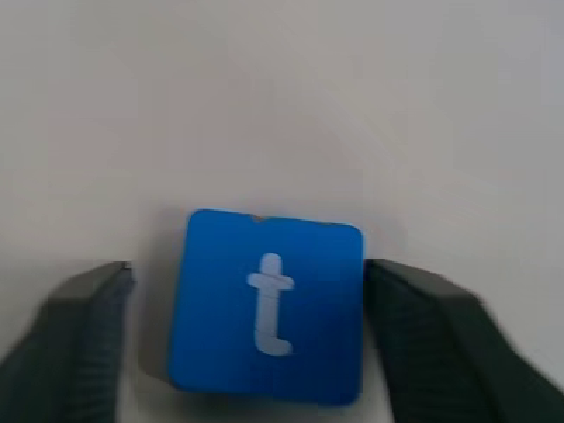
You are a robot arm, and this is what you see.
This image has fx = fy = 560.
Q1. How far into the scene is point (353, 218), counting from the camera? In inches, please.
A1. roughly 4.7 inches

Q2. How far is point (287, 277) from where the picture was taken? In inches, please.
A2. roughly 3.9 inches

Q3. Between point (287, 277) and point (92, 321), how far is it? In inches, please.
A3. roughly 1.5 inches

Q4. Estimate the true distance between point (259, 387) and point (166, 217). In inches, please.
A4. roughly 1.6 inches

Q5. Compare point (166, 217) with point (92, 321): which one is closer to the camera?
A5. point (92, 321)

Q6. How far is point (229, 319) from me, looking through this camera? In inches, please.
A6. roughly 3.7 inches

